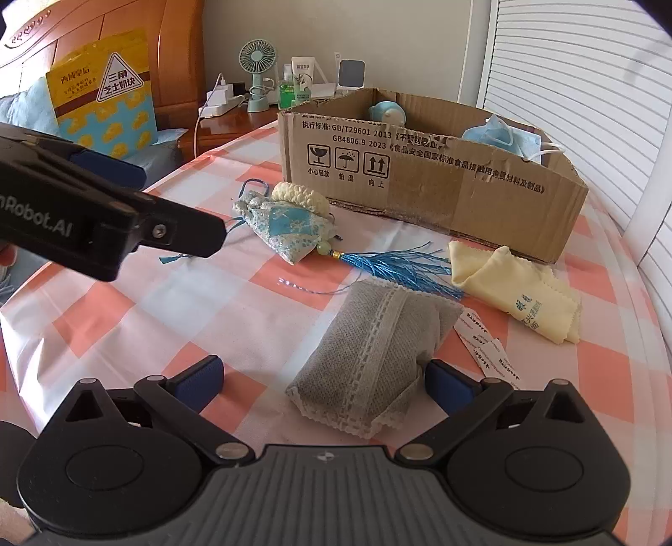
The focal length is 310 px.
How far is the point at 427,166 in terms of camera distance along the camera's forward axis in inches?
8.22

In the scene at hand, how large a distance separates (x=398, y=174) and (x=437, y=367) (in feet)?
0.511

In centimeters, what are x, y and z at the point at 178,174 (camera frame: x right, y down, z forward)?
(-16.6, -12.8, 31.0)

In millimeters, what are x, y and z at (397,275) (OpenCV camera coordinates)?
(47, -8, 202)

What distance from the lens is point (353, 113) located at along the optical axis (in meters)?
0.358

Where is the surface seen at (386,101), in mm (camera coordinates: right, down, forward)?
(81, -249, 359)

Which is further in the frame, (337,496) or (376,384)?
(376,384)

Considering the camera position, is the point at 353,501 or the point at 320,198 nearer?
the point at 353,501

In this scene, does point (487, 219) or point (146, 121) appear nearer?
point (487, 219)

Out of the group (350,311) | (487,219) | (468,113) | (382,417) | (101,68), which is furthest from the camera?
(101,68)

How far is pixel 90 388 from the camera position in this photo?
71 mm

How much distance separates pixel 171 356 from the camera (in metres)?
0.156

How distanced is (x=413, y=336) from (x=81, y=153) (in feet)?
0.709

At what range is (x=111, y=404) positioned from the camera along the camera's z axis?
2.57 inches

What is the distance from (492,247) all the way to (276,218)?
17.1 cm

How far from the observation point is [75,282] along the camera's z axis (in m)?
0.195

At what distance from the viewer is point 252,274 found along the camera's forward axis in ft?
0.675

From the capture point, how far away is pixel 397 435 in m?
0.128

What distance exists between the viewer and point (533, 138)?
0.252 m

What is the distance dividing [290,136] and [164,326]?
0.583 ft

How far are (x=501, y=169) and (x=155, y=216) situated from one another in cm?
21.2

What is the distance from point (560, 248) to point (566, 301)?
0.141ft

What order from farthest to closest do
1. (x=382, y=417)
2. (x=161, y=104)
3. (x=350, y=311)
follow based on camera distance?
(x=161, y=104) > (x=350, y=311) > (x=382, y=417)
